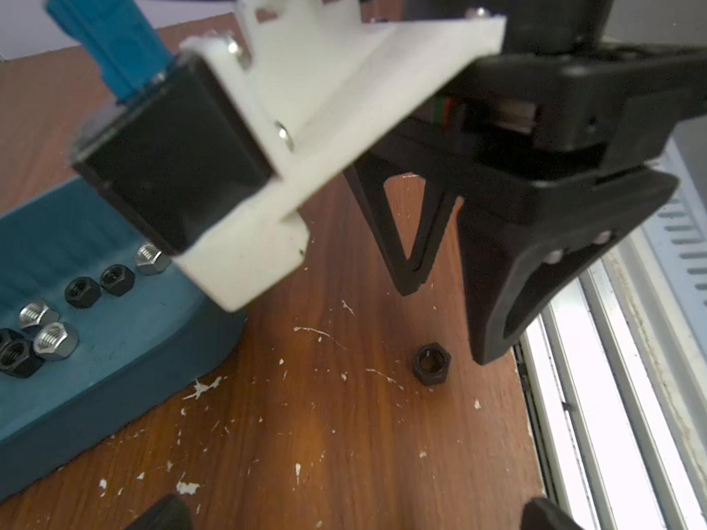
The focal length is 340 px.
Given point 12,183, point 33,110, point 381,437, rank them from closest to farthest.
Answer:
point 381,437 < point 12,183 < point 33,110

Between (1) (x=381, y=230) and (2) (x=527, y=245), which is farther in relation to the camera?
(1) (x=381, y=230)

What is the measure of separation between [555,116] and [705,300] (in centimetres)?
22.0

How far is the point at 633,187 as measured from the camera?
3.78 inches

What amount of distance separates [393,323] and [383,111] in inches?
6.28

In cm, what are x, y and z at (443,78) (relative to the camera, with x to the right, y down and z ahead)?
(2.1, -3.9, 8.5)

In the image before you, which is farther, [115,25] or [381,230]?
[381,230]

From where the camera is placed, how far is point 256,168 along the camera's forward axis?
77mm

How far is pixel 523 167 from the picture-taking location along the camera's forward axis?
0.283 ft

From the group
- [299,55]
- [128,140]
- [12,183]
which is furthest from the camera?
[12,183]

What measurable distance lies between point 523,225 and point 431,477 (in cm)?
14.2

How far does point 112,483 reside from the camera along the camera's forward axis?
193 mm

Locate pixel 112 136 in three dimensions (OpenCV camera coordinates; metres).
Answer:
(-0.043, -0.021, 0.064)

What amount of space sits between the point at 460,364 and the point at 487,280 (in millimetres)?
108

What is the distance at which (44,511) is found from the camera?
189 mm

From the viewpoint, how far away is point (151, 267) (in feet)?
0.896

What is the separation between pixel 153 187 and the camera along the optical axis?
7.0 centimetres

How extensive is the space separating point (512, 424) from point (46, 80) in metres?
0.710

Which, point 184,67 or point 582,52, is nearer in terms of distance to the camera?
point 184,67

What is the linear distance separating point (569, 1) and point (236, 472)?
0.748 ft

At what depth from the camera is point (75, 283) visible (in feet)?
0.885

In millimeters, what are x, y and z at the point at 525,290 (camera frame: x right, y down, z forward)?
(67, 10, 136)

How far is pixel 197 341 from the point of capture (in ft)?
0.614
